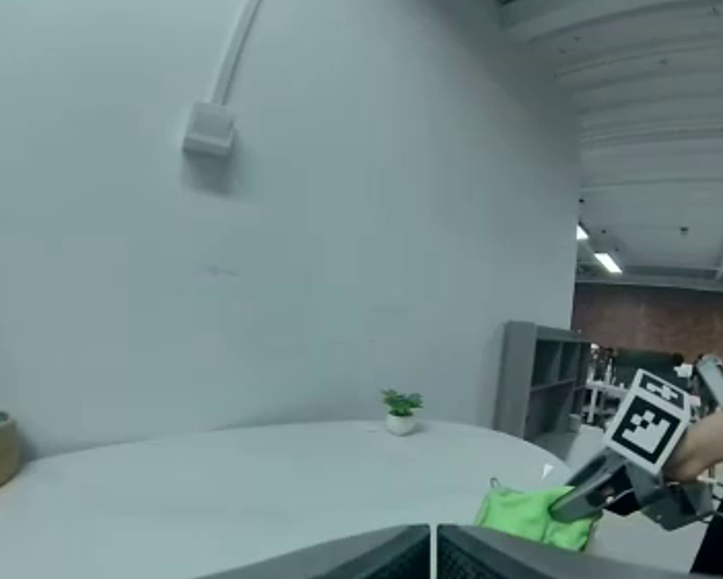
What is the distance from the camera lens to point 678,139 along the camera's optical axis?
5.199 ft

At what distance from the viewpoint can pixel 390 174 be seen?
0.873m

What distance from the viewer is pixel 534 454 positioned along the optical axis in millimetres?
491

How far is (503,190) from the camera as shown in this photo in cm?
120.8

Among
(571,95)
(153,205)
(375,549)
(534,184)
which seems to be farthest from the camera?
(571,95)

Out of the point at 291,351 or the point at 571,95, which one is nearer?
the point at 291,351

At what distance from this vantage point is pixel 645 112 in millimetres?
1545

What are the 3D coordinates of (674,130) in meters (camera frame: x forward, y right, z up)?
(1.542, 2.128, 1.332)

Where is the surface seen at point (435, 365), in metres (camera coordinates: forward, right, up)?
(0.964, 0.238, -0.244)

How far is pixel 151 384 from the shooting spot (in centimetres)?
53.5

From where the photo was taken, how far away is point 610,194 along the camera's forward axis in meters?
2.722

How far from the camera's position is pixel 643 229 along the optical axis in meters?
3.126

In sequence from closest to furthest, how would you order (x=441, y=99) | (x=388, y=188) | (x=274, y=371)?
(x=274, y=371), (x=388, y=188), (x=441, y=99)

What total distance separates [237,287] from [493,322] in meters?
0.940

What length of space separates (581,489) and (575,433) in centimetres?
159.4

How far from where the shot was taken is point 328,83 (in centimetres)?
76.6

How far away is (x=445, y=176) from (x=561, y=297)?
112.6cm

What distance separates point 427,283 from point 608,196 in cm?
321.9

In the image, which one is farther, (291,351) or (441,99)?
(441,99)

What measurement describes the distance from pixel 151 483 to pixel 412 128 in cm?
104.3

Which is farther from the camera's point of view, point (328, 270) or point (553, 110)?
point (553, 110)

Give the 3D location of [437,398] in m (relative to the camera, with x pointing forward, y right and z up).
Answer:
(0.969, 0.250, -0.362)

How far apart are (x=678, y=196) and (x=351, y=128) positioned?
356.1 cm
